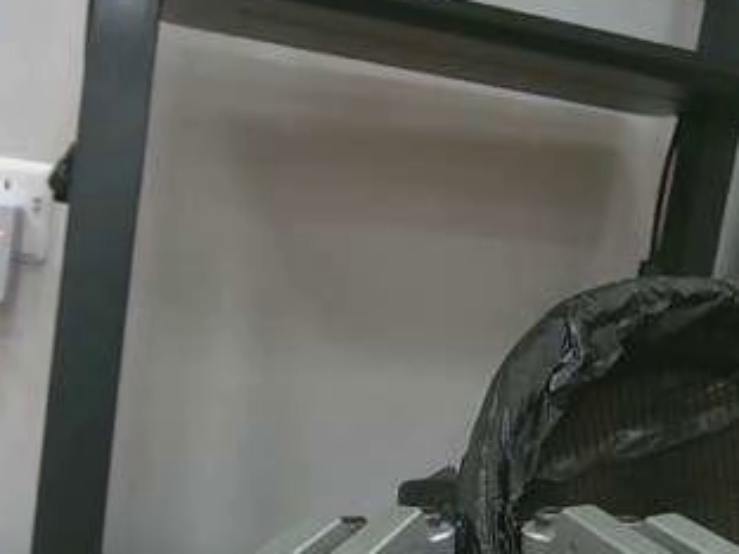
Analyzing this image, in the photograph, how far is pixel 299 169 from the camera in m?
0.86

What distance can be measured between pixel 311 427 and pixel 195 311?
159 millimetres

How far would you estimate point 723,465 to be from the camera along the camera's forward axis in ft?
0.93

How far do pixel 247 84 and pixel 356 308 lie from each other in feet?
0.76

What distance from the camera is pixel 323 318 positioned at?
35.09 inches

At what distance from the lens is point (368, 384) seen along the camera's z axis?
0.91m

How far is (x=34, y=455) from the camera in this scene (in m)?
0.85

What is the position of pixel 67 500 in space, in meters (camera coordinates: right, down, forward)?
(-0.176, 0.131, 0.557)

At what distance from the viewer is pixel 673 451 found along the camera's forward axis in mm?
282

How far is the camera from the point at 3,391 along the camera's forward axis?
2.755ft

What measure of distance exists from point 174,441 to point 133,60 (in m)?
0.42

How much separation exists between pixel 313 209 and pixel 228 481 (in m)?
0.27

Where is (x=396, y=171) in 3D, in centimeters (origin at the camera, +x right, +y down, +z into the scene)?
(2.7, -9.9, 88.3)

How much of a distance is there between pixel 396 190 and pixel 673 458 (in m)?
0.62

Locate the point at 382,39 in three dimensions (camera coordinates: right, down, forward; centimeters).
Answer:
(1.0, -16.4, 64.6)

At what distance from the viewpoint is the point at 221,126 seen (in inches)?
33.09

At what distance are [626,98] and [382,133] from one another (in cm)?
22.8

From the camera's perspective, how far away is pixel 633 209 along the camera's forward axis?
0.95m
